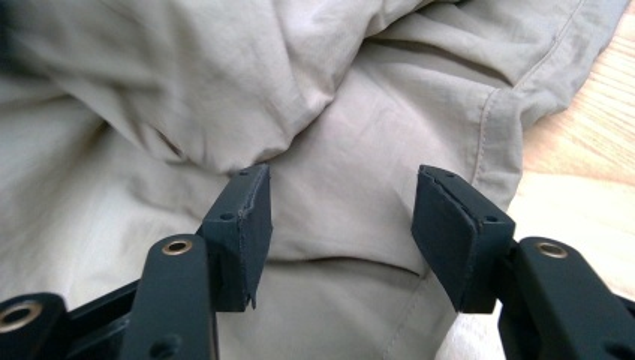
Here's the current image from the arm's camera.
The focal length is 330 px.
the spot at pixel (x=108, y=321) depth value - 0.060 m
the spot at pixel (x=370, y=206) observed depth - 0.109 m
which nearer the spot at pixel (x=408, y=54) vs the spot at pixel (x=283, y=230) - the spot at pixel (x=283, y=230)
the spot at pixel (x=53, y=180) vs the spot at pixel (x=225, y=248) nearer - the spot at pixel (x=225, y=248)
depth reading for the spot at pixel (x=457, y=153) - 0.113 m
line length the spot at pixel (x=108, y=321) to the spot at pixel (x=370, y=206) - 0.077 m
